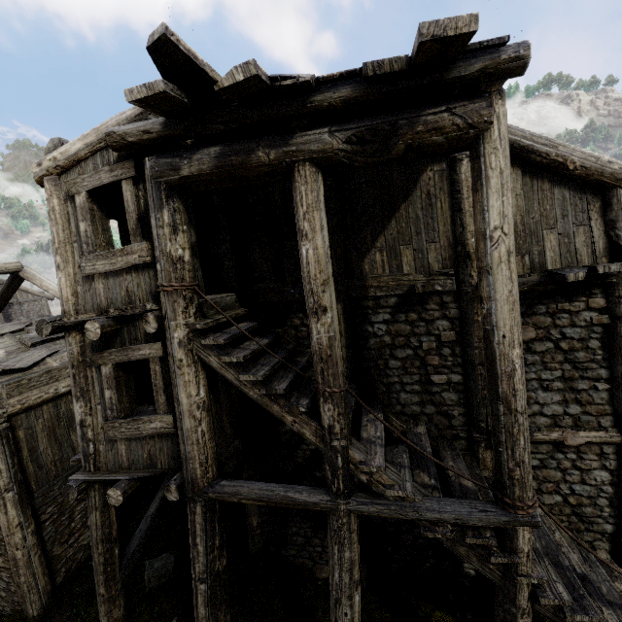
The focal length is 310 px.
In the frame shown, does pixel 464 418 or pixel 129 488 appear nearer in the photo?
pixel 129 488

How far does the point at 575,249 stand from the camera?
214 inches

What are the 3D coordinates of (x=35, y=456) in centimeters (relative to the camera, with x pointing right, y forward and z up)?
(-709, 801, -374)

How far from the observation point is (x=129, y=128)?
426cm

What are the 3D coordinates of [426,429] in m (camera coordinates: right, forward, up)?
(2.31, 6.23, -2.37)

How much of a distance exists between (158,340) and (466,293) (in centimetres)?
552

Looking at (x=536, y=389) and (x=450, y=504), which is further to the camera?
(x=536, y=389)

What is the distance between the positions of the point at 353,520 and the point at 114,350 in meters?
4.66

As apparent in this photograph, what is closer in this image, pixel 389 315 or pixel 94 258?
pixel 94 258

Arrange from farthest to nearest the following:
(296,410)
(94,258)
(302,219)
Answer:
(94,258) > (296,410) > (302,219)

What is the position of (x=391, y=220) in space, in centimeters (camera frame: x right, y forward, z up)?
(154, 598, 175)

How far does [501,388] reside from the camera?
12.7 feet

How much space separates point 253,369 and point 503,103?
4.68 metres

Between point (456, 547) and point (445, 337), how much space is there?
328 cm

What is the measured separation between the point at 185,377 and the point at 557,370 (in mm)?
6539

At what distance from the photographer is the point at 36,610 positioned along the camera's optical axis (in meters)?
7.39

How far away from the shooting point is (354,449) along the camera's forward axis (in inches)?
176

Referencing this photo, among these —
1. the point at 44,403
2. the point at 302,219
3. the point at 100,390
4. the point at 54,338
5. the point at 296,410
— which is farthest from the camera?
the point at 54,338

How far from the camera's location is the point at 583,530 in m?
5.93

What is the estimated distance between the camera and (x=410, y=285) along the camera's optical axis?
602 cm

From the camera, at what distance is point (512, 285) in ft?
12.2

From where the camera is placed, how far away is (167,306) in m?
4.72

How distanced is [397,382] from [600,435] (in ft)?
11.8
